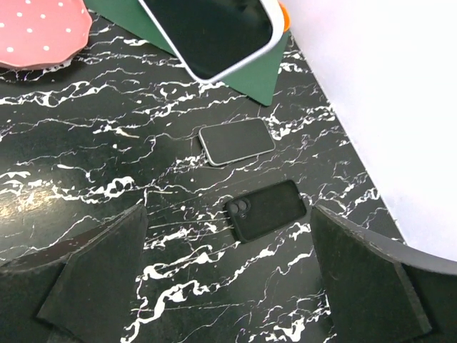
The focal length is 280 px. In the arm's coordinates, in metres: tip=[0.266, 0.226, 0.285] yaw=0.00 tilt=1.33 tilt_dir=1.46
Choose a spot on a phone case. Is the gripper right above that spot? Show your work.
Phone case: pixel (262, 211)
Where the gripper would land: (143, 266)
Gap right in the image ≈ 0.186 m
Gap up in the image ≈ 0.099 m
Image right, in the arm's axes = (cos(yaw), sin(yaw)) = (cos(0.00), sin(0.00)) = (1.000, 0.000)
Image up, in the arm's axes = (-sin(yaw), cos(yaw)) = (0.000, 1.000)
Move = gap right × image right + gap up × image up = 0.186 × (1.000, 0.000) + 0.099 × (0.000, 1.000) = (0.186, 0.099) m
New position = tip + move = (0.266, 0.226) + (0.186, 0.099) = (0.452, 0.325) m
Distance to move = √(0.186² + 0.099²) = 0.211 m
Lined up (within 0.02 m)? 0.211 ≥ 0.02, so no
